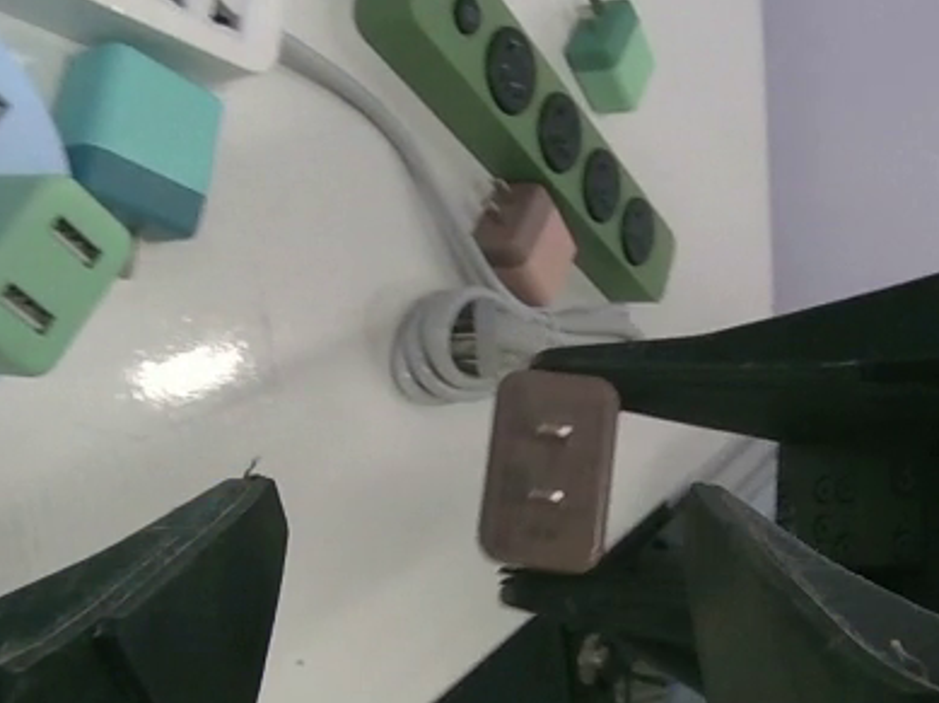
Prompt: Say the robot moves its gripper 16 inches forward in the direction it's pointing. Would the fingertips end up short of where they'd be level with the green power strip?
Response: No.

Prompt: From the gripper's fingertips, is the teal charger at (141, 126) farther than 4.3 inches away in a straight line?
Response: Yes.

Prompt: When the green USB charger plug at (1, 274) is the comparison point, does the green power strip sit farther from the camera or closer to it?
Response: Farther.

Prompt: For the green power strip, the stationary target, which direction must the teal charger be moved horizontally in the image?
Response: Right.

Prompt: To back off from the green USB charger plug, should the gripper slide right or left?
Response: Right.

Prompt: With the green USB charger plug as the reference, is the green power strip down or up on screen?
Response: Up.

